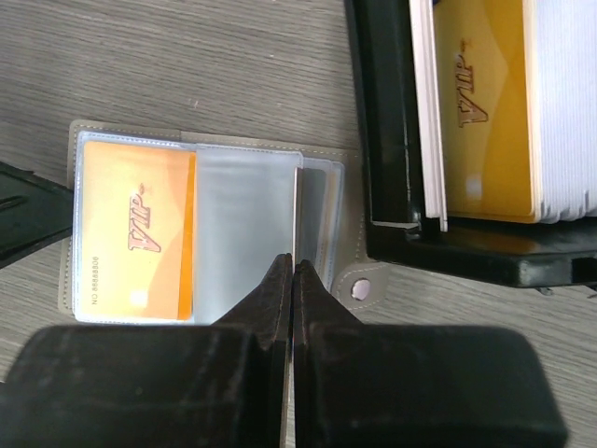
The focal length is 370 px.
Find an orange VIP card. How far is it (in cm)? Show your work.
Pixel: (137, 189)
Edges: (80, 229), (192, 232)
Size in pixels = √((192 − 80)² + (232 − 229)²) = 112 px
Physical size ≈ 5.5 cm
Distance = focal length × physical size ÷ size in pixels = 370 × 5.5 ÷ 112 = 18.2 cm
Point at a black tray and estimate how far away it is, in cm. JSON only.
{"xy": [520, 256], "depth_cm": 10.0}
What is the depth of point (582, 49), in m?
0.111
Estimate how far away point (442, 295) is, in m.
0.179
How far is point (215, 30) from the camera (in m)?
0.178
